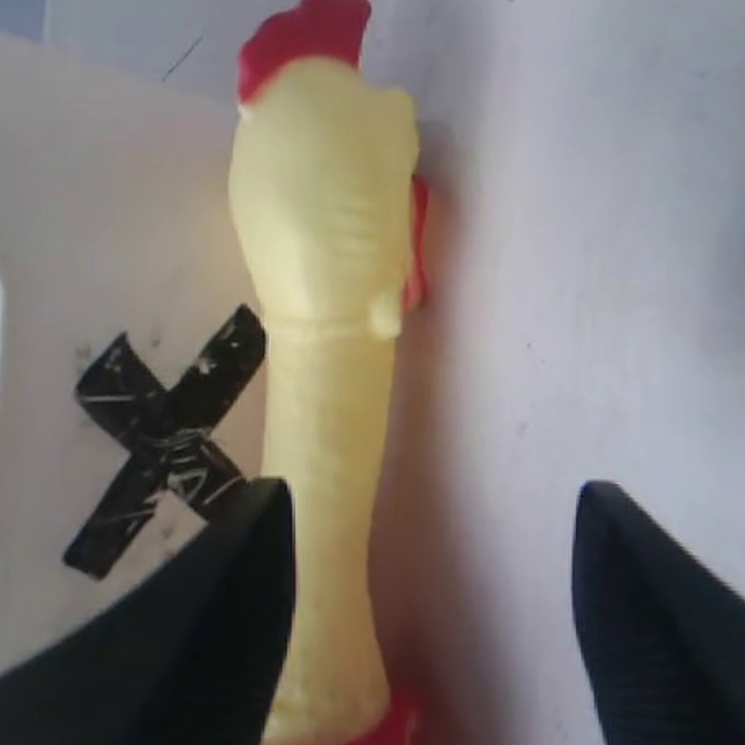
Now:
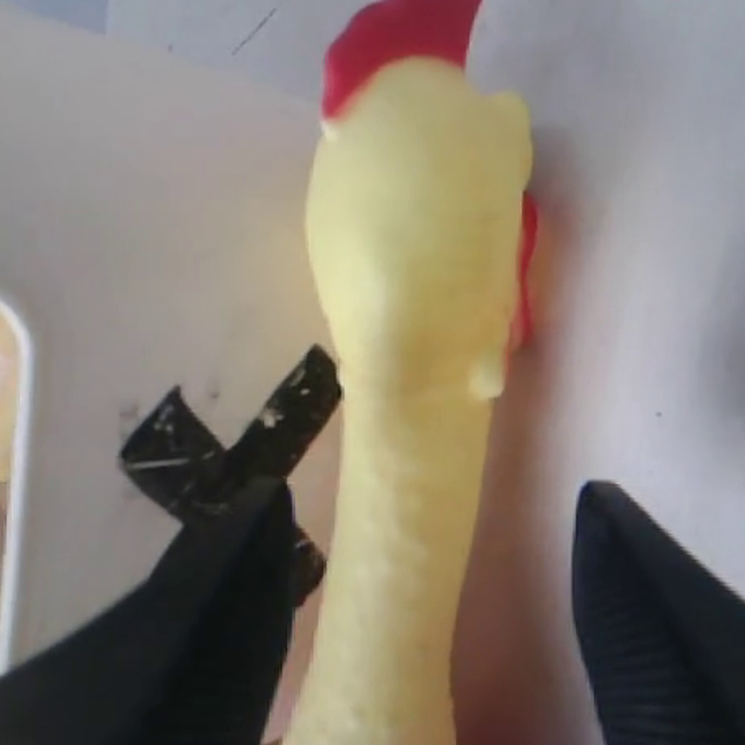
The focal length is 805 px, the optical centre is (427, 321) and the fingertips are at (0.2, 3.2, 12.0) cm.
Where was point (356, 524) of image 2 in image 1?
[282, 443]
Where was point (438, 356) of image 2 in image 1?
[344, 298]
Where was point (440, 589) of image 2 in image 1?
[356, 495]
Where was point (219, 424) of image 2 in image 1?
[160, 368]
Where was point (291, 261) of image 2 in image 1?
[218, 232]
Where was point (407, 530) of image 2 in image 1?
[326, 445]
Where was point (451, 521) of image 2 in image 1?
[365, 438]
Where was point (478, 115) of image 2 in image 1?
[370, 104]
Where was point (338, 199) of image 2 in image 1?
[255, 169]
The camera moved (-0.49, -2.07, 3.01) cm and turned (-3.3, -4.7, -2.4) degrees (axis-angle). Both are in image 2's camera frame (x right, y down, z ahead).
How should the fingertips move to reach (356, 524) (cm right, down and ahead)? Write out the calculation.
Match in image 1: (282, 443)
Lens distortion: small
Corrected for the turn = (282, 443) rotated by (3.3, 4.7, 2.4) degrees = (346, 390)
Shift in y = 390 - 524 = -134 px
Pixels from centre = 390 - 321 = 69 px
Depth = (focal length * move down - pixels from centre * move ahead) / shift = (805 * (-2.07) - 69 * 3.01) / (-134) = (-1666.35 - 207.69) / (-134) = -1874.04 / (-134) = 14.0 cm
Right of the camera = (x - centre x) * depth / focal length = (356 - 427) * 14.0 / 805 = -1.2 cm
Down from the camera = (y - centre y) * depth / focal length = (524 - 321) * 14.0 / 805 = 3.5 cm
From the fingertips = (right, down, depth) - fingertips = (-1.2, 3.5, 14.0) - (0.2, 3.2, 12.0) = (-1.4, 0.3, 2.0) cm
If I closed now, would that point be between the fingertips? no
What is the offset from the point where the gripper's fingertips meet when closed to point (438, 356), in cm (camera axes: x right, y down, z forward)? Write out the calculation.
Match in image 1: (344, 298)
Lens distortion: small
Corrected for the turn = (344, 298) rotated by (3.3, 4.7, 2.4) degrees = (412, 250)
Shift in y = 250 - 356 = -106 px
Pixels from centre = 250 - 321 = -71 px
Depth = (focal length * move down - pixels from centre * move ahead) / shift = (805 * (-2.07) - (-71) * 3.01) / (-106) = (-1666.35 - (-213.71)) / (-106) = -1452.64 / (-106) = 13.7 cm
Right of the camera = (x - centre x) * depth / focal length = (438 - 427) * 13.7 / 805 = 0.2 cm
Down from the camera = (y - centre y) * depth / focal length = (356 - 321) * 13.7 / 805 = 0.6 cm
From the fingertips = (right, down, depth) - fingertips = (0.2, 0.6, 13.7) - (0.2, 3.2, 12.0) = (0.0, -2.6, 1.7) cm
If I closed now, would that point be between the fingertips? no
